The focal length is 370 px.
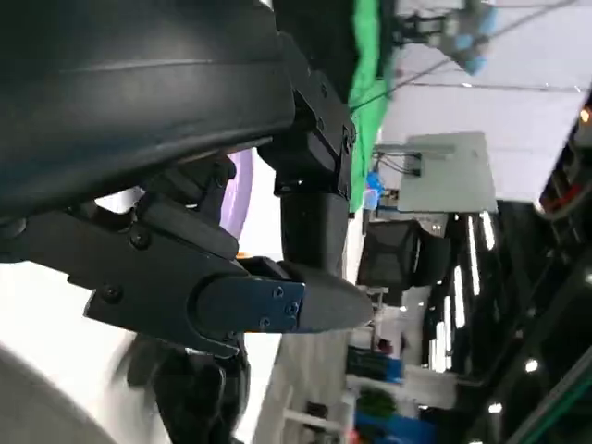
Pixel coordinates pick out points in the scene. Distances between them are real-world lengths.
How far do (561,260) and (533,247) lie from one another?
24.17 inches

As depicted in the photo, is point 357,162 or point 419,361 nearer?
point 357,162

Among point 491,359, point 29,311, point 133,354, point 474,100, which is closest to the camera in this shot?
point 29,311

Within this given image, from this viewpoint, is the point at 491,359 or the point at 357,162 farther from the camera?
the point at 491,359

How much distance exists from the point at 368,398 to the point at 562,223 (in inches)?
139.09

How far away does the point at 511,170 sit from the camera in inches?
89.67

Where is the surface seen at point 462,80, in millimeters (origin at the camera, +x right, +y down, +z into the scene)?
(917, -810, 2045)

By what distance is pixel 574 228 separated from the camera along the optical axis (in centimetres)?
369.2

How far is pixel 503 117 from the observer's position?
2.10 metres

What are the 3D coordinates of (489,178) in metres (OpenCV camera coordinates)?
(0.734, -0.177, 1.408)

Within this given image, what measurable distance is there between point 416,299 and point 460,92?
13.194 feet

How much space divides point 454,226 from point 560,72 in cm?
387.3

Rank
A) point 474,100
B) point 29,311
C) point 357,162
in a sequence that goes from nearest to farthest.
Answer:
point 29,311 < point 357,162 < point 474,100

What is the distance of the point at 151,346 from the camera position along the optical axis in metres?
0.33

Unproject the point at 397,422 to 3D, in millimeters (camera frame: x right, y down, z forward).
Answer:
(1389, 2877, 5204)

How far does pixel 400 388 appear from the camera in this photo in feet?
17.49

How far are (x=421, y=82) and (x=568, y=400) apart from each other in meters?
3.16

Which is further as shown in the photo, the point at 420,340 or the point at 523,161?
the point at 420,340

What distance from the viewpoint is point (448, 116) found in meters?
2.19

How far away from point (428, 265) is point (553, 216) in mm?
2796

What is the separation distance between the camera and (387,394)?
5.36 meters

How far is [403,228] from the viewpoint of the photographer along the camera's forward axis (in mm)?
2158

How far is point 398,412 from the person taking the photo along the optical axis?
526.8 cm
